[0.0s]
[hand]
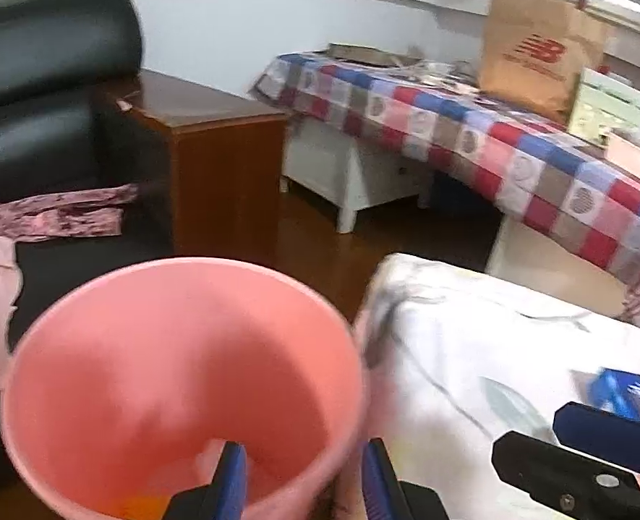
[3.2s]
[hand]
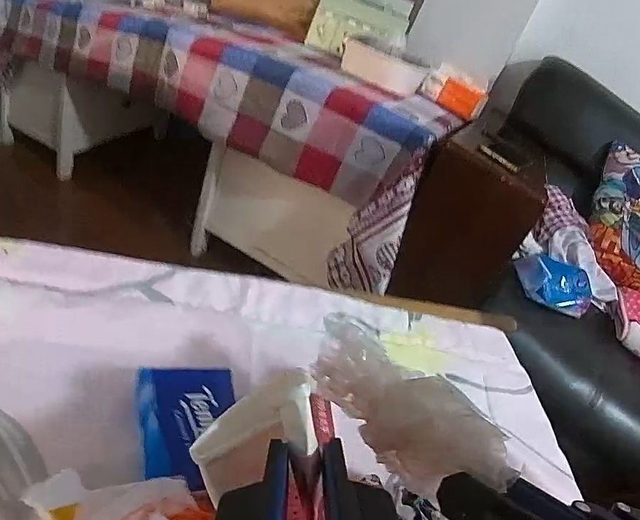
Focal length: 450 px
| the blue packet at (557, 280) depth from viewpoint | 716 mm |
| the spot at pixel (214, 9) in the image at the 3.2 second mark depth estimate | 1079 mm |
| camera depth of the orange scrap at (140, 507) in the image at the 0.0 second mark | 348 mm |
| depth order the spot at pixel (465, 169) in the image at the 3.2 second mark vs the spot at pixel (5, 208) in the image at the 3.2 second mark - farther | the spot at pixel (5, 208) in the image at the 3.2 second mark |
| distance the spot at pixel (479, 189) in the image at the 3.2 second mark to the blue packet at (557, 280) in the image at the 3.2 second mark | 241 mm |
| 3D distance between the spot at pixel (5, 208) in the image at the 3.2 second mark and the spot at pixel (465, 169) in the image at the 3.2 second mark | 1123 mm |
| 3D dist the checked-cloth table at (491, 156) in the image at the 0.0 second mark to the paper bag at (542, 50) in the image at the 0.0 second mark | 495 mm |
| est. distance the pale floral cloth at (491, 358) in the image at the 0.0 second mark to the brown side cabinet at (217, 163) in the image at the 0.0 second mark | 444 mm |
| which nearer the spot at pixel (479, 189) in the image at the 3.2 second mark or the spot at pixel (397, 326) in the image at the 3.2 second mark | the spot at pixel (397, 326) in the image at the 3.2 second mark |
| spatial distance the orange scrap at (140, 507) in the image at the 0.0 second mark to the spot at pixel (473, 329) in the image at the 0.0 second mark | 345 mm |
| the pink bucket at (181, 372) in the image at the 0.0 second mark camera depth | 376 mm |
